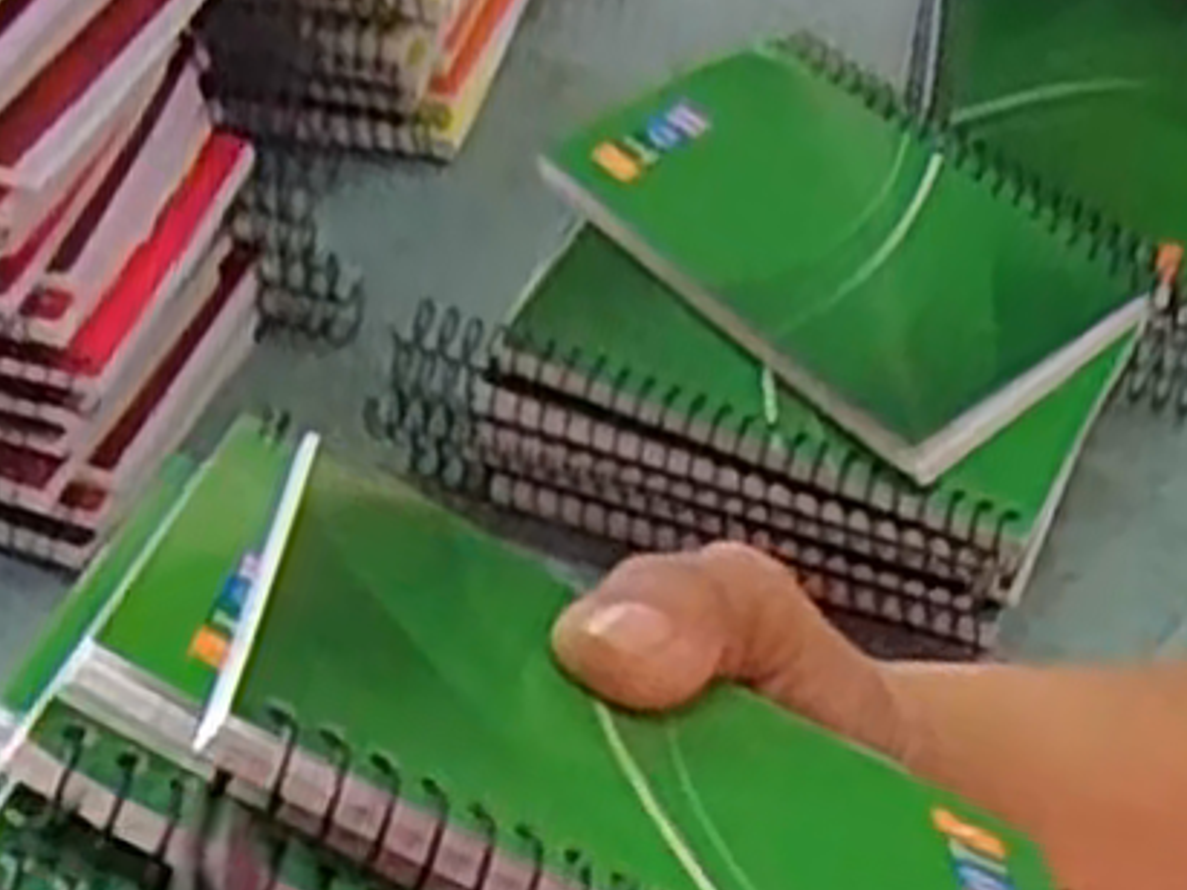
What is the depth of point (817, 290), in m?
0.46
